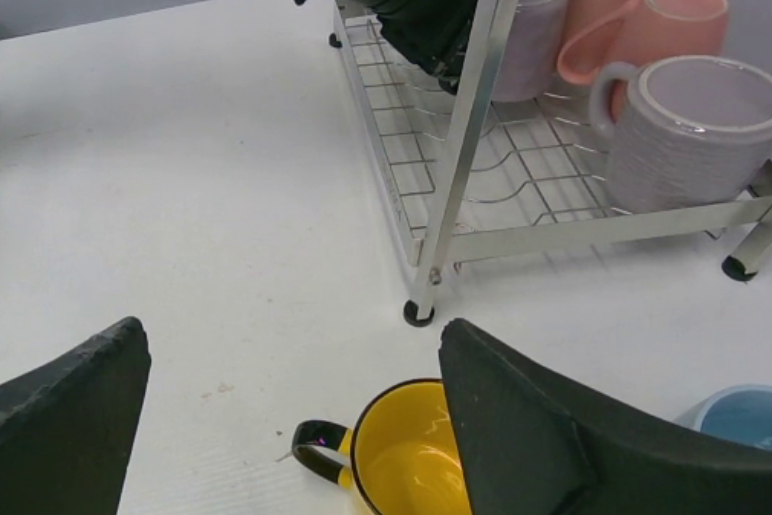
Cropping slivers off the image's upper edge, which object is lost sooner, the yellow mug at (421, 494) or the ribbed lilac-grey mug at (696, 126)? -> the ribbed lilac-grey mug
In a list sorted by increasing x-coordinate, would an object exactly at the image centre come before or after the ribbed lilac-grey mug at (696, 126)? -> before
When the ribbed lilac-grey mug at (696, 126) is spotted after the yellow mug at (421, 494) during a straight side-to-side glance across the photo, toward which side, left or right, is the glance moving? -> right
